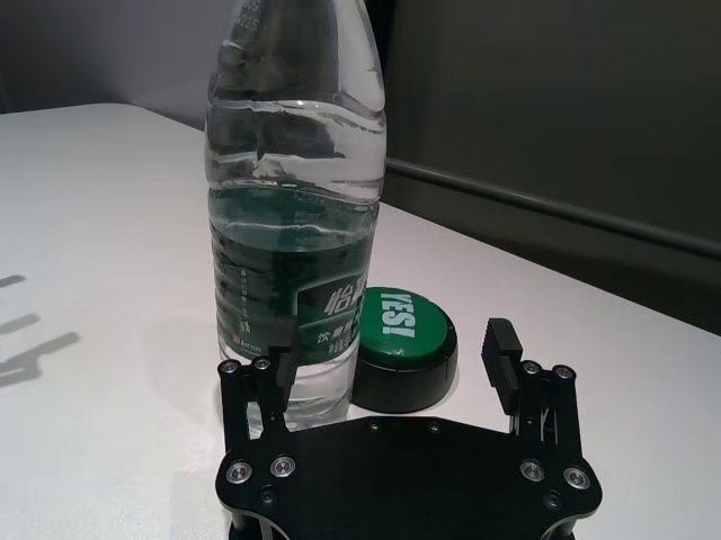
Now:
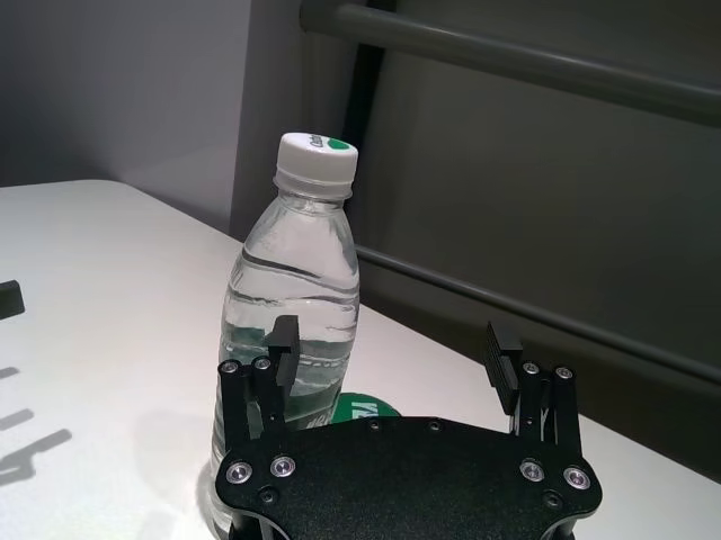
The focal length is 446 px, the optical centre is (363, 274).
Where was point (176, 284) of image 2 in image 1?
[187, 196]
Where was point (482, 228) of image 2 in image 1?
[517, 139]
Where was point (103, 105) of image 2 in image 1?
[98, 18]
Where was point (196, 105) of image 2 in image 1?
[196, 6]
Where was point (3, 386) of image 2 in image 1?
[7, 293]
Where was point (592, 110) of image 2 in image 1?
out of view
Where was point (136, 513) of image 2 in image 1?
[149, 412]
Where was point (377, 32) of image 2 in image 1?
out of view
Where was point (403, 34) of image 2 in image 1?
out of view
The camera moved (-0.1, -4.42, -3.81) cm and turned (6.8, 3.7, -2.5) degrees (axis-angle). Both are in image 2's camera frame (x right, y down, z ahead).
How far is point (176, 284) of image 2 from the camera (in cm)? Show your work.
Match in image 1: (187, 196)
Lens distortion: small
With the camera's turn undone = (187, 196) rotated by (-6.8, -3.7, 2.5) degrees = (158, 240)
Parallax in y = 240 - 284 = -44 px
Pixels from centre = 240 - 274 = -34 px
Depth = (focal length * move down - pixels from centre * move ahead) / parallax = (446 * (-4.42) - (-34) * (-3.81)) / (-44) = (-1971.32 - 129.54) / (-44) = -2100.86 / (-44) = 47.7 cm
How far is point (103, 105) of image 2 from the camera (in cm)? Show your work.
Match in image 1: (98, 18)
Lens distortion: small
With the camera's turn undone = (98, 18) rotated by (-6.8, -3.7, 2.5) degrees = (85, 64)
Parallax in y = 64 - 105 = -41 px
Pixels from centre = 64 - 274 = -210 px
Depth = (focal length * move down - pixels from centre * move ahead) / parallax = (446 * (-4.42) - (-210) * (-3.81)) / (-41) = (-1971.32 - 800.1) / (-41) = -2771.42 / (-41) = 67.6 cm
